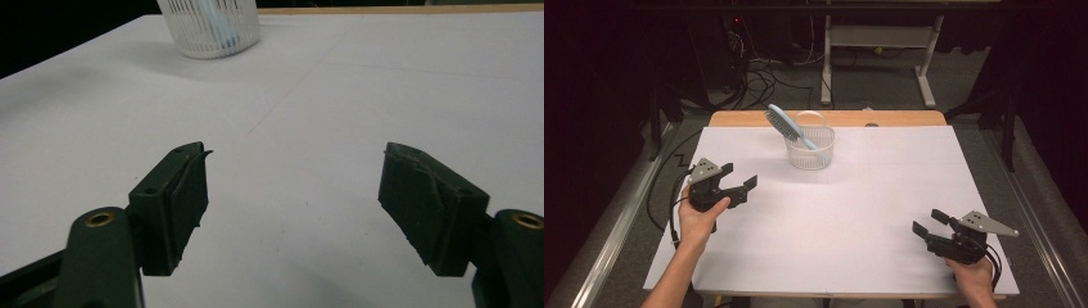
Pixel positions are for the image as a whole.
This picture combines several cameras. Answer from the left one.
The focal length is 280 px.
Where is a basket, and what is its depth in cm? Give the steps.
Location: (211, 26)
Opposite edges: (168, 29), (259, 29)
Apparent size = 259 - 168 = 91 px
Real size ≈ 11.7 cm
Distance from the camera = focal length · real size / apparent size = 280 · 11.7 / 91 = 36.0 cm
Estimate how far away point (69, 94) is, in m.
0.358
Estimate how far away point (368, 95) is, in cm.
23.5
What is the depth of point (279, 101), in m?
0.252
